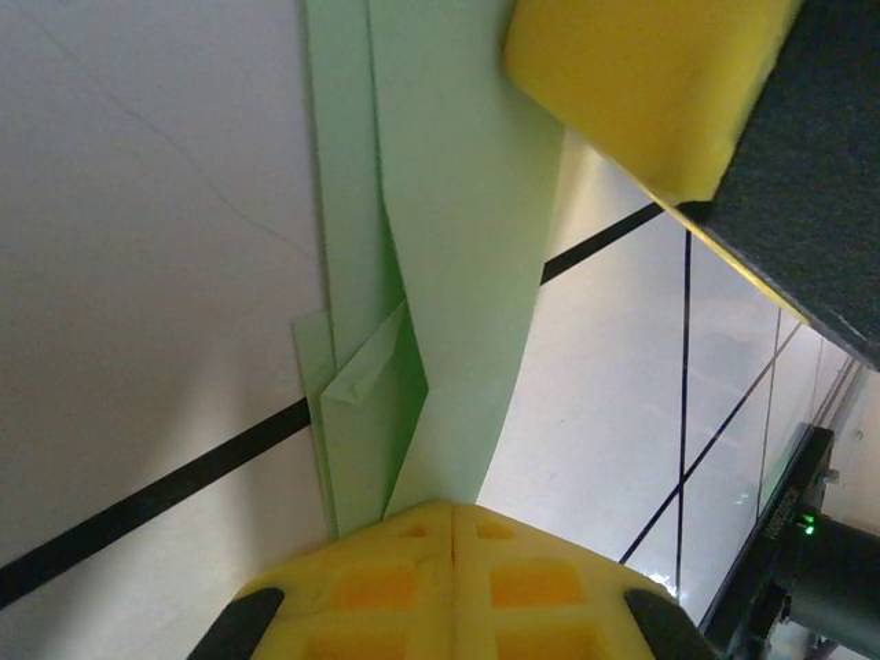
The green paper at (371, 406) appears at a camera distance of 8.0 centimeters.
